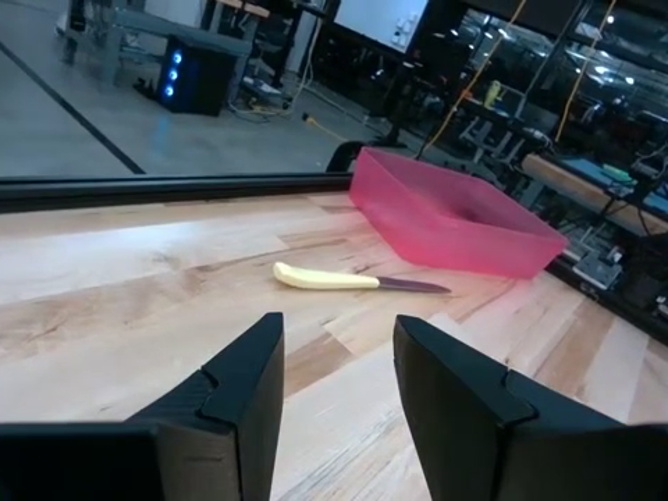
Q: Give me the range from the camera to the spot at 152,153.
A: 2407 mm.
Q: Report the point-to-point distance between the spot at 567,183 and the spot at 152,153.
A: 2012 mm.
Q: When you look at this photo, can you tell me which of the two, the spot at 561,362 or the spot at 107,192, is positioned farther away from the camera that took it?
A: The spot at 561,362.
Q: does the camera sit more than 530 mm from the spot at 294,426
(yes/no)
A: No.
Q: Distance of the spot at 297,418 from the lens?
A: 263 mm.
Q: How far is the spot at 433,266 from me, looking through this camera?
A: 533 mm.
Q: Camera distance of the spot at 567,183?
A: 1857 mm.
